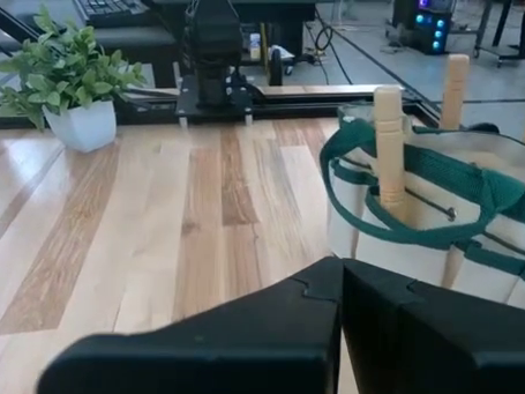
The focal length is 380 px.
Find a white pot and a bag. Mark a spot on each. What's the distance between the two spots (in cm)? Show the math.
White pot: at (85, 127), depth ≈ 51.5 cm
Bag: at (497, 236), depth ≈ 23.1 cm
Offset in the image plane ≈ 44.3 cm
Depth offset = 51.5 - 23.1 = 28.4 cm
Total distance = √(offset in the image plane² + depth offset²) = √(44.3² + 28.4²) = 52.6 cm
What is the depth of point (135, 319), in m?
0.307
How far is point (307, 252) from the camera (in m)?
0.383
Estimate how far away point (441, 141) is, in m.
0.288
